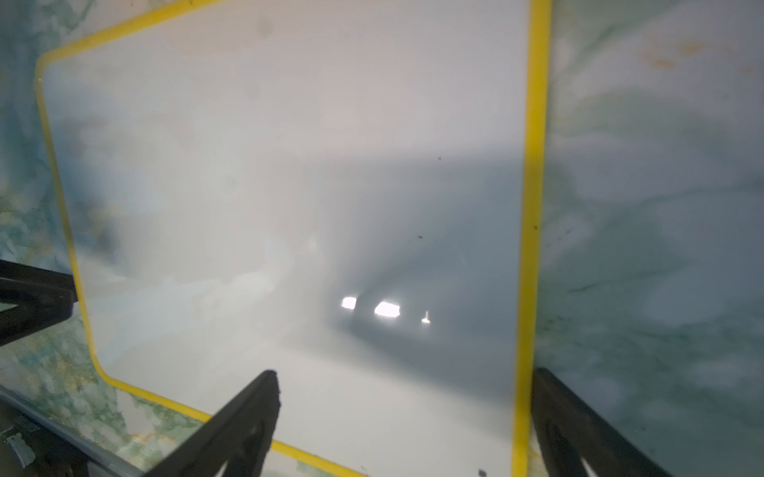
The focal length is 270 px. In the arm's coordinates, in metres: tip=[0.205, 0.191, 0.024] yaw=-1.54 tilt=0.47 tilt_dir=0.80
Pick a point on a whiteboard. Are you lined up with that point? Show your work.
Whiteboard: at (293, 174)
Going straight down, the gripper lands at: (409, 357)
Gap right in the picture ≈ -0.054 m
Gap up in the picture ≈ 0.072 m
Picture right, in the arm's axes = (cos(yaw), sin(yaw)) = (cos(-1.54), sin(-1.54)) = (0.031, -1.000)
Picture up, in the arm's axes = (-sin(yaw), cos(yaw)) = (1.000, 0.031)
Move = gap right × picture right + gap up × picture up = -0.054 × (0.031, -1.000) + 0.072 × (1.000, 0.031) = (0.070, 0.056) m
Target = tip + move = (0.205, 0.191) + (0.070, 0.056) = (0.275, 0.247) m
Distance to move = √(0.070² + 0.056²) = 0.090 m
Lined up (within 0.02 m)? 0.090 ≥ 0.02, so no
